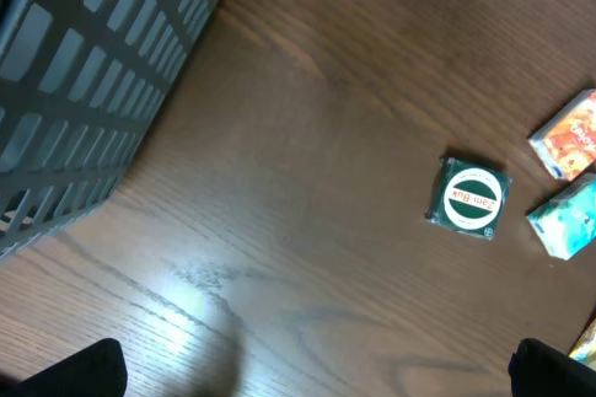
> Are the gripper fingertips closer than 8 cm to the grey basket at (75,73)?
no
